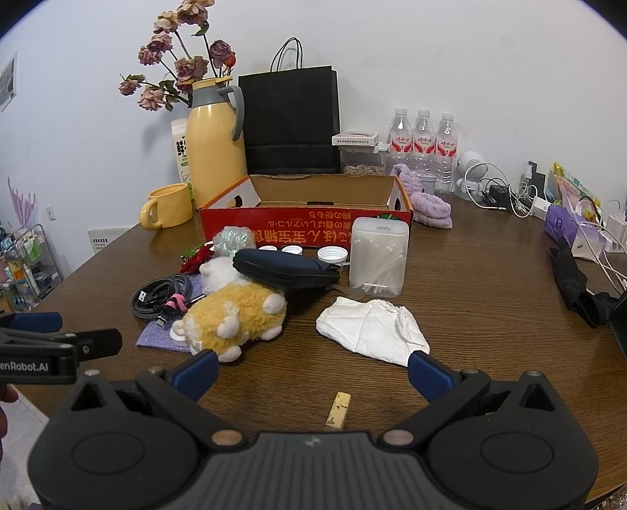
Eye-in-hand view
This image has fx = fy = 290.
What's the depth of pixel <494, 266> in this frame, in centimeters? I'd estimate 38.9 centimeters.
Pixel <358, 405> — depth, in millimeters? Its depth is about 219 millimeters.
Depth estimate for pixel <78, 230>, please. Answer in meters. Around 1.139 meters.
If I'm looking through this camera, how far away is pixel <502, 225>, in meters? Roughly 0.534 meters.
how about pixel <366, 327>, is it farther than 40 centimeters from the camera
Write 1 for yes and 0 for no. 0
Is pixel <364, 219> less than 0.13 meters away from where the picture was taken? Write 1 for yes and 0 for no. 0
